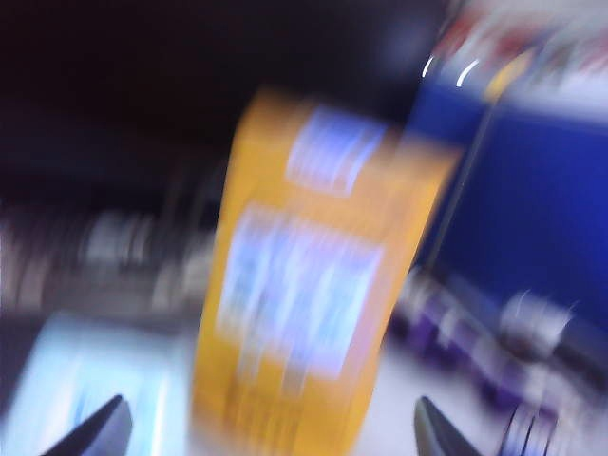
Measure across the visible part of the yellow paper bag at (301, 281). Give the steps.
Real size ≈ 15.1 cm
Edge pixels: (215, 250), (389, 313)
Apparent size = √((389 - 215)² + (313 - 250)²) = 185 px
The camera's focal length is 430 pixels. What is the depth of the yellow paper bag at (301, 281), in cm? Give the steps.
Distance = focal length × real size / apparent size = 430 × 15.1 / 185 = 35.1 cm
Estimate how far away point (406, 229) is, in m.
0.314
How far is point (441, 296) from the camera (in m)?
0.811
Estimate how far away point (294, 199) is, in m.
0.327
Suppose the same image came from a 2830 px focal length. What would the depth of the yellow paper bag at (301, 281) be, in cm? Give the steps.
Distance = focal length × real size / apparent size = 2830 × 15.1 / 185 = 231.0 cm
